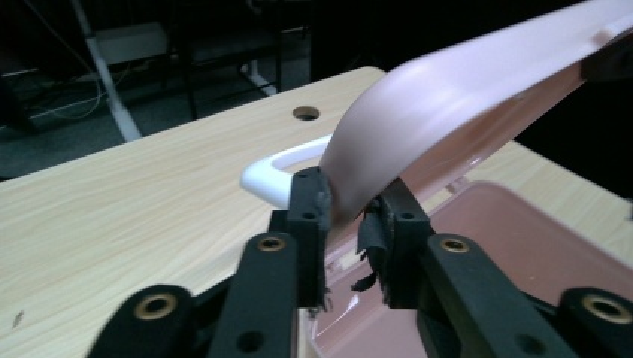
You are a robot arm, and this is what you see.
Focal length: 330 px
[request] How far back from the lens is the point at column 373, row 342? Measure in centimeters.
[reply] Its depth is about 30.1 cm.
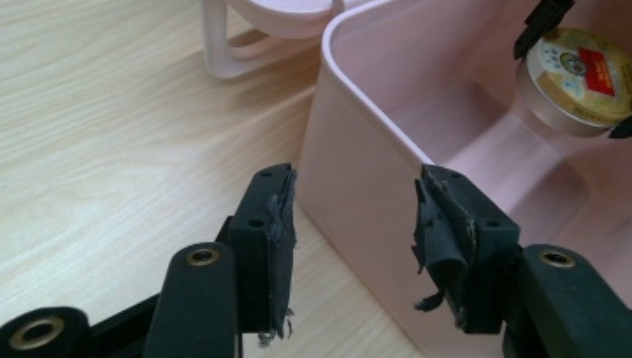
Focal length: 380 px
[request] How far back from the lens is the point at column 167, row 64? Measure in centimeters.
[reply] Its depth is about 28.9 cm.
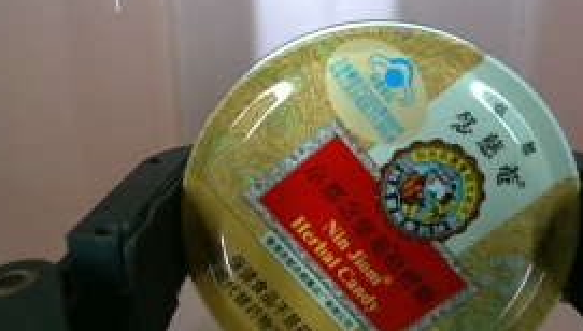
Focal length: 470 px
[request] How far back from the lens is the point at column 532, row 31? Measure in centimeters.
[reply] Its depth is about 17.3 cm.
